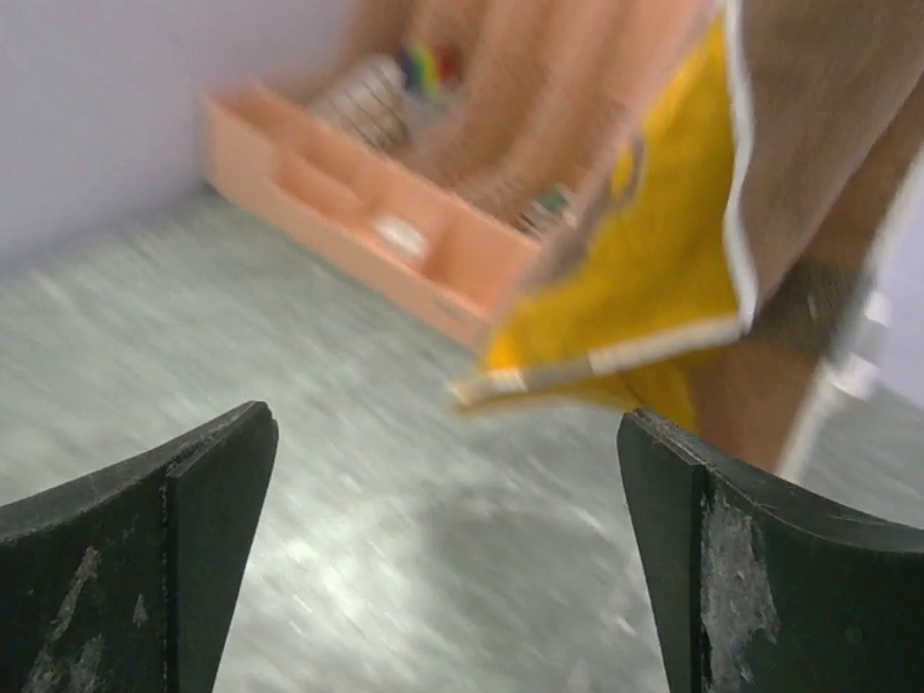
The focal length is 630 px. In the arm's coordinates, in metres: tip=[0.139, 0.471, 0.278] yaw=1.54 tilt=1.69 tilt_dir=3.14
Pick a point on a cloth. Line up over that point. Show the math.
Cloth: pixel (826, 61)
Going straight down, the gripper lands: below the picture
Error right in the picture ≈ 0.108 m
Error up in the picture ≈ 0.112 m
Picture right, in the arm's axes = (cos(yaw), sin(yaw)) = (cos(1.54), sin(1.54)) = (0.031, 1.000)
Picture up, in the arm's axes = (-sin(yaw), cos(yaw)) = (-1.000, 0.031)
Move = error right × picture right + error up × picture up = 0.108 × (0.031, 1.000) + 0.112 × (-1.000, 0.031) = (-0.109, 0.111) m
Target = tip + move = (0.139, 0.471) + (-0.109, 0.111) = (0.030, 0.582) m
Distance to move = √((-0.109)² + 0.111²) = 0.156 m
Lined up before the move (within 0.02 m)? 0.156 ≥ 0.02, so no
